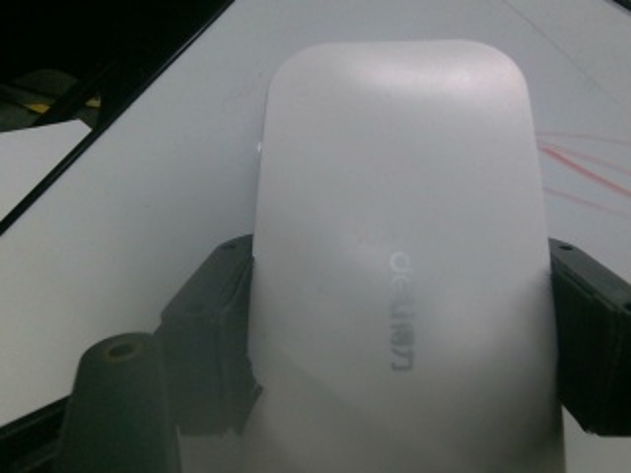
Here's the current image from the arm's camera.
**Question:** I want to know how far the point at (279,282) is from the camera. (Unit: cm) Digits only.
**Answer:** 9

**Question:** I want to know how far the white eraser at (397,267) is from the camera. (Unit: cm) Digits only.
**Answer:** 8

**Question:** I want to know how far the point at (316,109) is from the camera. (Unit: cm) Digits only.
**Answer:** 10

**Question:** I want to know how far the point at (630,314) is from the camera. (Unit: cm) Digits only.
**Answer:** 6

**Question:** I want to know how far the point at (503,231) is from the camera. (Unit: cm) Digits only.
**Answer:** 8

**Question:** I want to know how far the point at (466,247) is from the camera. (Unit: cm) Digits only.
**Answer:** 8

